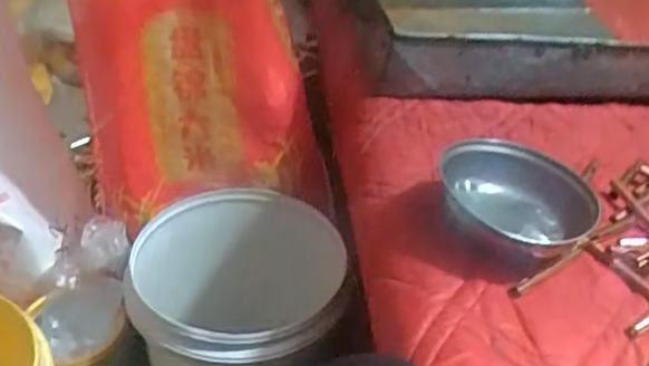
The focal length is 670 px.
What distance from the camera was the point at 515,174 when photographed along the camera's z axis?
63.4 centimetres

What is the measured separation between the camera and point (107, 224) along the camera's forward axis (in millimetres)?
952

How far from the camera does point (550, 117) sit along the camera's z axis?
78.5 centimetres

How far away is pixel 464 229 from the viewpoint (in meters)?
0.56

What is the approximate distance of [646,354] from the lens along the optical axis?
510mm

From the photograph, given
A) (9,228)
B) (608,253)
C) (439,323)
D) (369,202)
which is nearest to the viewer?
(439,323)

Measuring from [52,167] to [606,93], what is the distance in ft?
2.82

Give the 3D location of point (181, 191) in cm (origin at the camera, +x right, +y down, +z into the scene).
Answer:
(-20.9, 1.2, 97.7)

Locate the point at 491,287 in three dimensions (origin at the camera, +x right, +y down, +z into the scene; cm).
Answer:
(13.8, 8.6, 55.5)

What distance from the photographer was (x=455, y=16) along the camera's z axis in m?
0.94

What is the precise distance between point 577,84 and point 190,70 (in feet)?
1.62

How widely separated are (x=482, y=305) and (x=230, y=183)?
20.33 inches

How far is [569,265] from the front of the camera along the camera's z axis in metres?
0.58

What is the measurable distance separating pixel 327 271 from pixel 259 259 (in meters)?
0.11

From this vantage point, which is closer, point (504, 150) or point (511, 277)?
point (511, 277)

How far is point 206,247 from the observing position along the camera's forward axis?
1.02m

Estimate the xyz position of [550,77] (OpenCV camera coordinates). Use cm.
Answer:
(26.0, -12.1, 77.2)

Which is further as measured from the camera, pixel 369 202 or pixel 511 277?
pixel 369 202

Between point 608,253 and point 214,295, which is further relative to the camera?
point 214,295

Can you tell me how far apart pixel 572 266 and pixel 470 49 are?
0.28 metres

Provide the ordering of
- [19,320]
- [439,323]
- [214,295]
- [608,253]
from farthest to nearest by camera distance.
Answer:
1. [214,295]
2. [19,320]
3. [608,253]
4. [439,323]

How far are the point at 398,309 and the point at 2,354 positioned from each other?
55.8cm

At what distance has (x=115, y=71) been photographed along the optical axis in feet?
3.26
